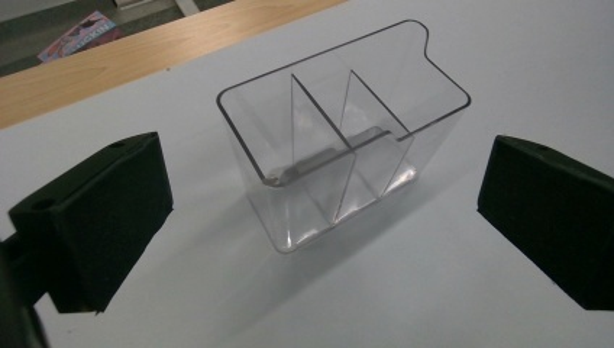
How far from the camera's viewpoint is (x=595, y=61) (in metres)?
0.33

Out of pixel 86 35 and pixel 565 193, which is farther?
pixel 86 35

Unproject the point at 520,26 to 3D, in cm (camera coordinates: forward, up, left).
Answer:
(35.2, 16.6, -24.1)

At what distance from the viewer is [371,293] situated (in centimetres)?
20.5

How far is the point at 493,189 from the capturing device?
8.7 cm

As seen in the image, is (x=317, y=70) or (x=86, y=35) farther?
(x=86, y=35)

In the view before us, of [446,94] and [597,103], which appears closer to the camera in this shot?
[446,94]

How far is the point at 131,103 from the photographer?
0.28m

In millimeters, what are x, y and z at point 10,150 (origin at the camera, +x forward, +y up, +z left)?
(251, 19, 238)

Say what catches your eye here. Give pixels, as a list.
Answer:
- clear box (341, 138)

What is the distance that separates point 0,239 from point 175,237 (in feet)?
0.39

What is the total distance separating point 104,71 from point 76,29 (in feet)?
3.66

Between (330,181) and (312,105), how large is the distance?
42 mm

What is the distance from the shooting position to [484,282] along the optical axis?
0.21 metres

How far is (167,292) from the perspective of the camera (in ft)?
0.66

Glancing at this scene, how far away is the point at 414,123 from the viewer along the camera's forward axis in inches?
8.61

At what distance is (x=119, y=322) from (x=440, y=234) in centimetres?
22.1

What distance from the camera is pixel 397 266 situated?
0.704 feet
